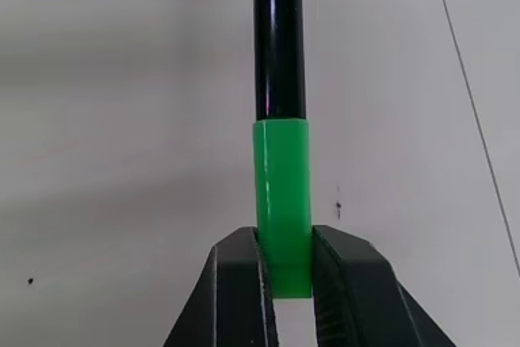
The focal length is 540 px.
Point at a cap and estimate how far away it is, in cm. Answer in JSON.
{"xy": [283, 195], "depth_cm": 9.7}
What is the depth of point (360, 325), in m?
0.067
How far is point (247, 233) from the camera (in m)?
0.099
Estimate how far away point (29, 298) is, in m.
0.161
